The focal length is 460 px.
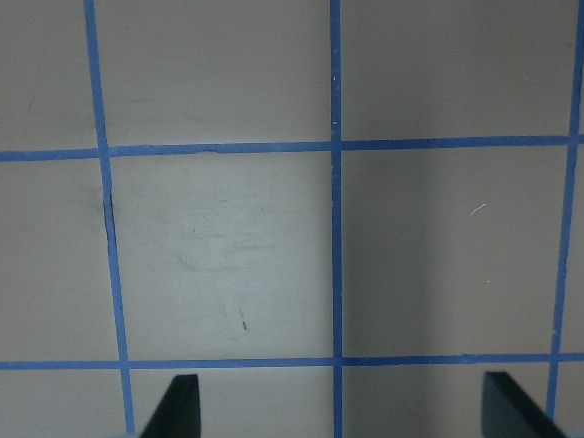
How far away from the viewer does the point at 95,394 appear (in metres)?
0.54

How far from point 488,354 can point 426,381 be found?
7.5cm

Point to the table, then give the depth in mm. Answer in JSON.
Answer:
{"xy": [338, 417], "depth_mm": 530}

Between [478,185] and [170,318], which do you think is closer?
[478,185]

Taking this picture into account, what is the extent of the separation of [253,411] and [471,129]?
1.281 feet

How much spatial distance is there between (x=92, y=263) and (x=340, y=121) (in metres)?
0.31

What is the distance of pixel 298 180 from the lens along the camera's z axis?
481mm

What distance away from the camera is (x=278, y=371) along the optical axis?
0.52 meters

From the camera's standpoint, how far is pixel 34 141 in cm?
48.4

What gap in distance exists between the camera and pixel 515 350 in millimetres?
506

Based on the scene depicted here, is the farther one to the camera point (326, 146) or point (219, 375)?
point (219, 375)

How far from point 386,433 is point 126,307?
1.074ft

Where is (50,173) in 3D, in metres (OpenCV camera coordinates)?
(-0.253, -0.048, 0.490)

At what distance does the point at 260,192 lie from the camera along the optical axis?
485mm

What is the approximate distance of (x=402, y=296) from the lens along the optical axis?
0.50m

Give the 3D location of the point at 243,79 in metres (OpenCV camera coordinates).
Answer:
(-0.049, -0.140, 0.465)

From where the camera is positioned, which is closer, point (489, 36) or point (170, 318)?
point (489, 36)

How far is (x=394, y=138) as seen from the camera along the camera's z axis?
46.9 centimetres
